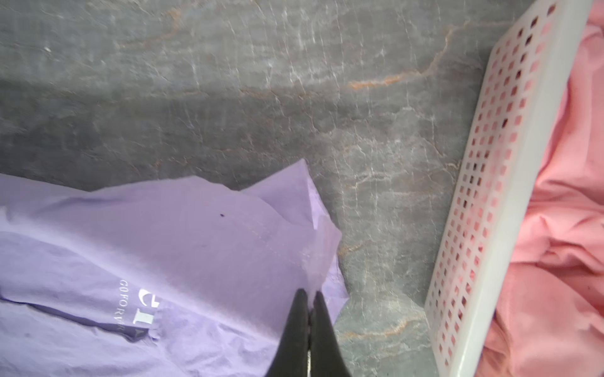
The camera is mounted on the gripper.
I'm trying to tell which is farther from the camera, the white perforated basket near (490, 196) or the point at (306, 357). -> white perforated basket near (490, 196)
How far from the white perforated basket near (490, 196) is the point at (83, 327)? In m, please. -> 0.432
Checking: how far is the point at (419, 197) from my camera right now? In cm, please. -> 22.5
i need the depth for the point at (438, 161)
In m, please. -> 0.219
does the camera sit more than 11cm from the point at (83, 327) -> yes
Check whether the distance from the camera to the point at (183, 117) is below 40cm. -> yes
